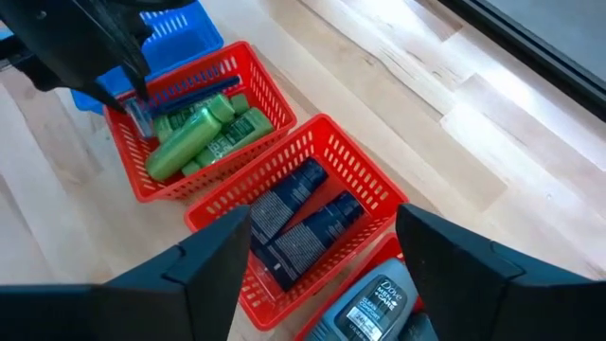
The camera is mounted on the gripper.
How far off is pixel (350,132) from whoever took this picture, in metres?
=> I'd estimate 0.337 metres.
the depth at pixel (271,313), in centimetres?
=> The camera is 24.3 centimetres from pixel (271,313).
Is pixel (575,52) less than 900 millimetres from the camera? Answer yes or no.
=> yes
